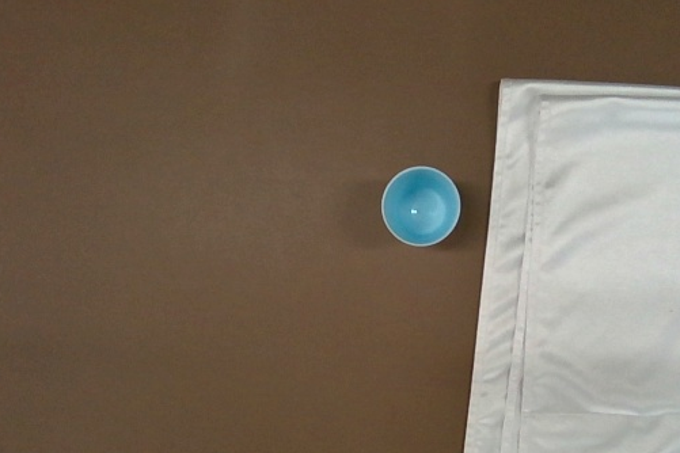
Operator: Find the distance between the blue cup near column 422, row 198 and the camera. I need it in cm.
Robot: 59.0
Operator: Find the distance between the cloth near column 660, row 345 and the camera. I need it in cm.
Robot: 59.3
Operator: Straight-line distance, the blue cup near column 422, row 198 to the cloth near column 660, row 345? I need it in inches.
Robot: 12.4
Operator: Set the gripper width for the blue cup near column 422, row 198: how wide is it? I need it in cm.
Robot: 8.3
